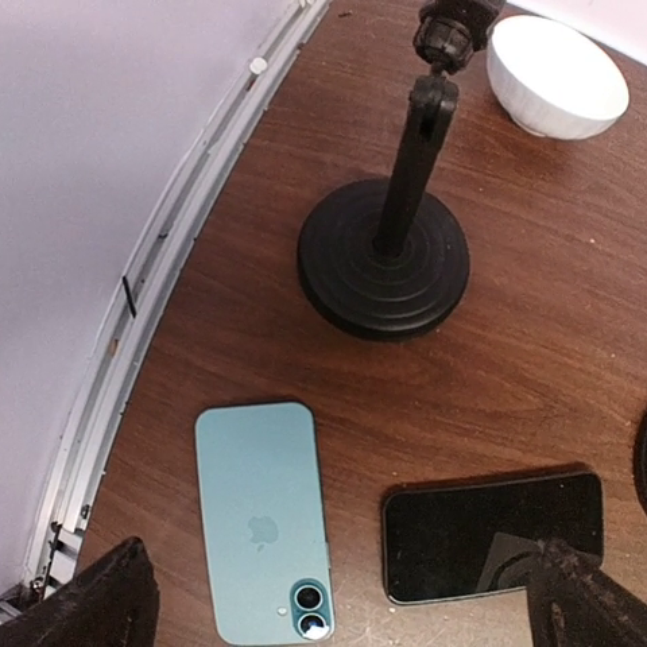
> If this photo were cropped to just its left half, would most of the white bowl seen at (x=561, y=88) survive the crop?
no
> In a mirrored copy of this image, which would be further right, the black phone seen at (x=463, y=539) or the teal phone seen at (x=259, y=475)?
the teal phone
> In the camera's view, would moving the gripper a little to the right bring it sideways nearer to the teal phone seen at (x=259, y=475)?
no
